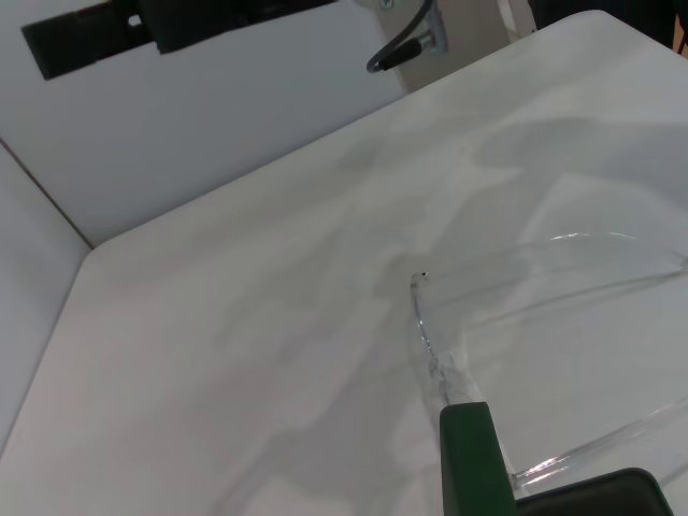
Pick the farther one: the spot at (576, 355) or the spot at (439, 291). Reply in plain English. Between the spot at (576, 355) and the spot at (439, 291), the greater distance from the camera belongs to the spot at (439, 291).
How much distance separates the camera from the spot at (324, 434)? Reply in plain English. The depth of the spot at (324, 434) is 37.7 centimetres.
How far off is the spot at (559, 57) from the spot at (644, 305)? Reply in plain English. distance from the spot at (644, 305) to the spot at (559, 57) is roughly 32.6 centimetres
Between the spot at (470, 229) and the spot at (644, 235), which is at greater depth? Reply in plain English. Between the spot at (470, 229) and the spot at (644, 235), the more distant from the lens is the spot at (470, 229).
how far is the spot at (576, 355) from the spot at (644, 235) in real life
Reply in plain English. The segment joining the spot at (644, 235) and the spot at (576, 355) has a length of 9.3 centimetres.
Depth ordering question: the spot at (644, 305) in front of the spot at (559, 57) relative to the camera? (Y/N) Y
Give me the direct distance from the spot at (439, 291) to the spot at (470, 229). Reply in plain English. The 3D distance between the spot at (439, 291) and the spot at (470, 229) comes to 6.2 centimetres.
